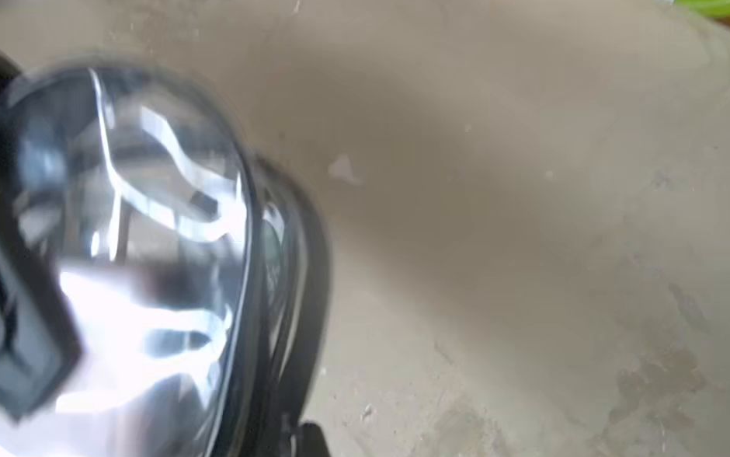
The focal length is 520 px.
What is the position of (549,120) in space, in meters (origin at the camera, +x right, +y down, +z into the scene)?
(0.151, -0.087, 0.462)

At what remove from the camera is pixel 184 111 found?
10.2cm

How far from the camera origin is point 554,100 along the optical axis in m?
0.470

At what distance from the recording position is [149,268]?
0.105m

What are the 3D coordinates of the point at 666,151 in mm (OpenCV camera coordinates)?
(240, -62, 463)

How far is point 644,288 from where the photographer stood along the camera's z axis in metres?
0.419

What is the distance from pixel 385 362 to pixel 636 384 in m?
0.166

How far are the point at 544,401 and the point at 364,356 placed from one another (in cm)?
11.9

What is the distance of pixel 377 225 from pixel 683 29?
1.122ft

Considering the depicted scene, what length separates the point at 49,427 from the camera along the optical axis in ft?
0.348

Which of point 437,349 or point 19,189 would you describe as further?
point 437,349

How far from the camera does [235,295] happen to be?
10.2 cm

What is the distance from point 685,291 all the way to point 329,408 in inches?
10.50

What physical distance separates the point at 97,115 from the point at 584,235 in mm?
392

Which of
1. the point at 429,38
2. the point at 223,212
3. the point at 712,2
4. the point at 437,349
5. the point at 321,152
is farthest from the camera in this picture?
the point at 712,2

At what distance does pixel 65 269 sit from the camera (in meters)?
0.104

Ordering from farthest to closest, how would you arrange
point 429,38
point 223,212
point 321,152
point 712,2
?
point 712,2 > point 429,38 > point 321,152 > point 223,212

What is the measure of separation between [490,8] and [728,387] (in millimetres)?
328

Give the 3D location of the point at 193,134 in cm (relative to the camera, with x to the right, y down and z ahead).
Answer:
(-3.6, -1.8, 10.2)

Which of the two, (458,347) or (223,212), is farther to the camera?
(458,347)

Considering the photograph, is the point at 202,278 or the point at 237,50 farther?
the point at 237,50

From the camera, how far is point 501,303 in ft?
1.322

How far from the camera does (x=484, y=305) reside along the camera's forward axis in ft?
1.315
